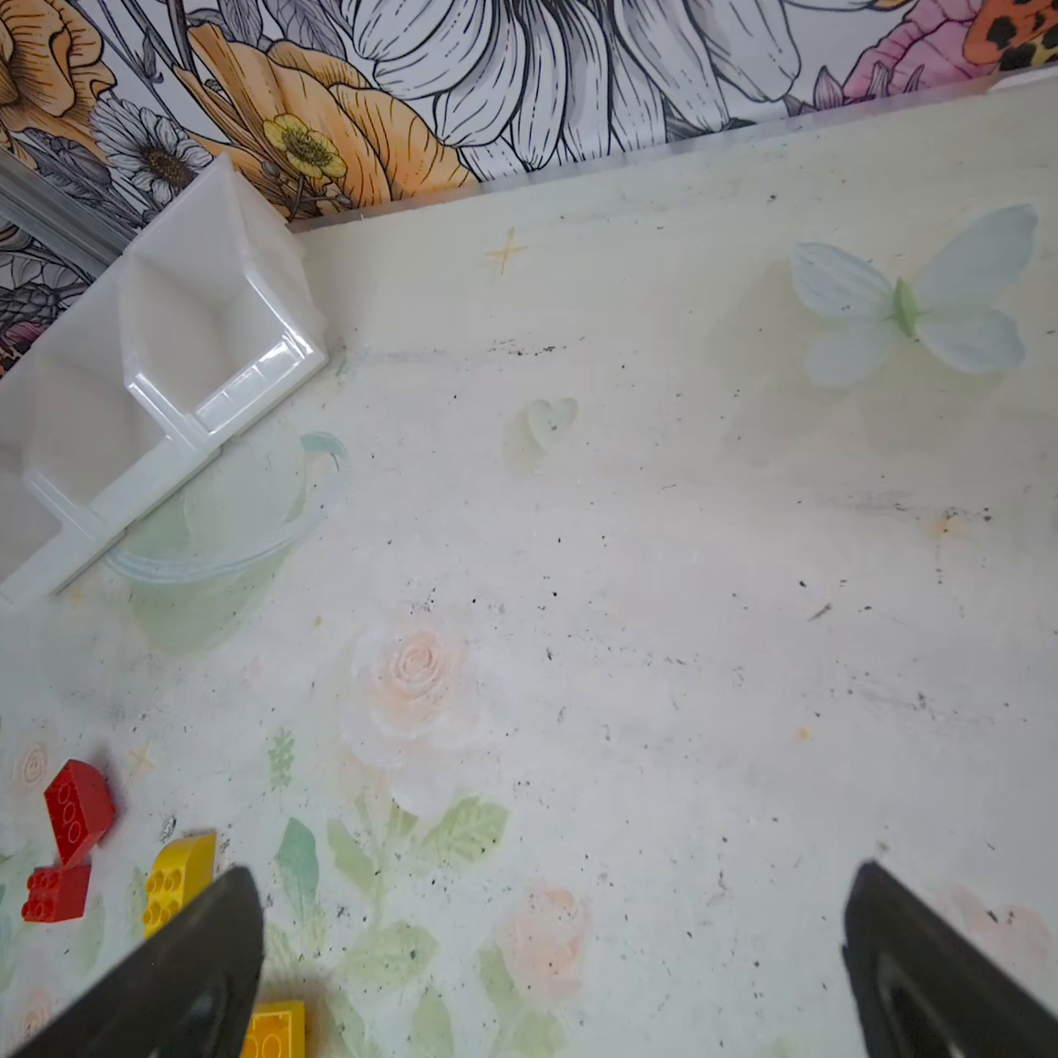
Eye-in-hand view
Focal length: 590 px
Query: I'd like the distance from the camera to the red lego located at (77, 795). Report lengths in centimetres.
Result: About 41.9 centimetres.
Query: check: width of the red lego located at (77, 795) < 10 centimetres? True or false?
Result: True.
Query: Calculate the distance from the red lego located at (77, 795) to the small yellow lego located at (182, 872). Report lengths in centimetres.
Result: About 13.0 centimetres.
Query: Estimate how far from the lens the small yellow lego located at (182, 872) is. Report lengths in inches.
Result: About 14.1 inches.
